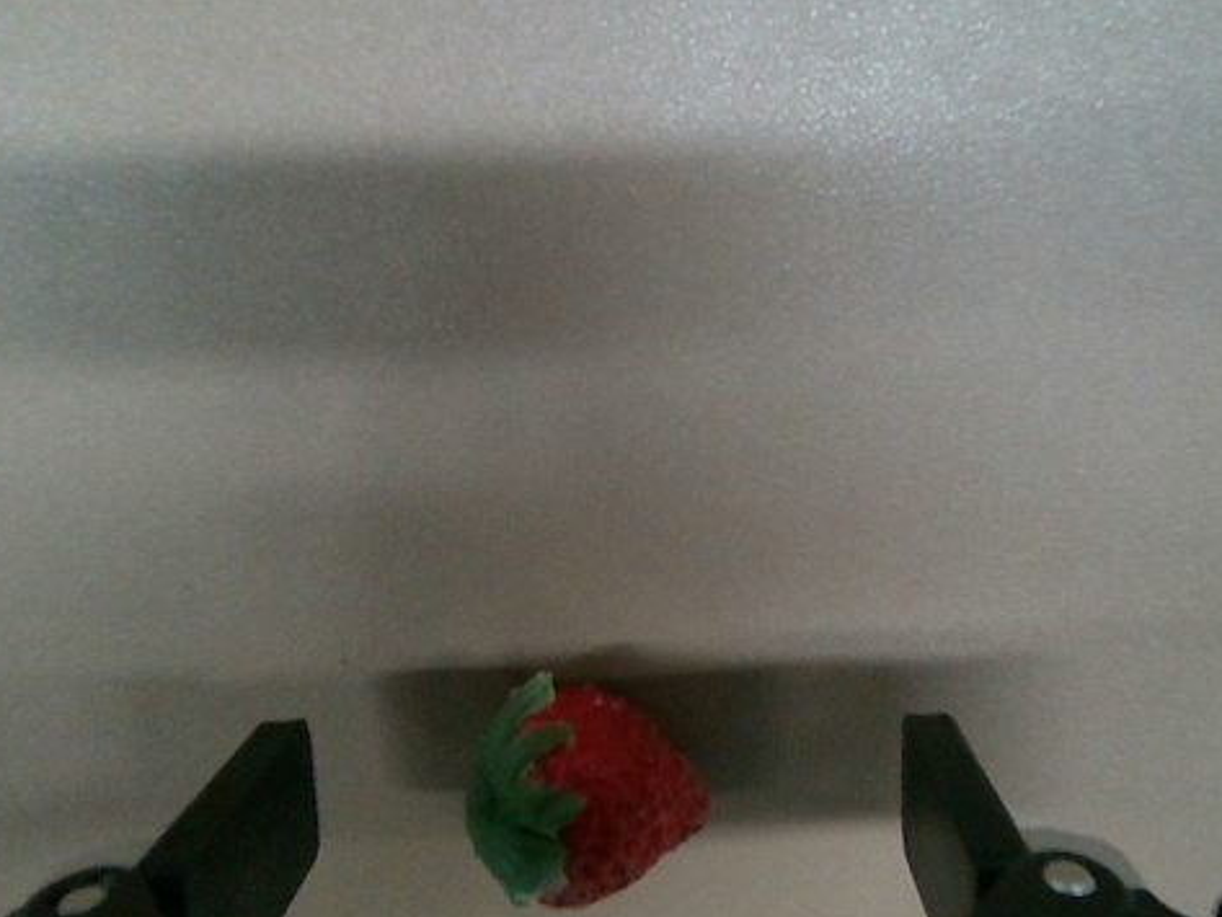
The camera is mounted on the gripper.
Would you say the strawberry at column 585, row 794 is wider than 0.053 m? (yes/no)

no

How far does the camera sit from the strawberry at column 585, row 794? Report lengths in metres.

0.142 m

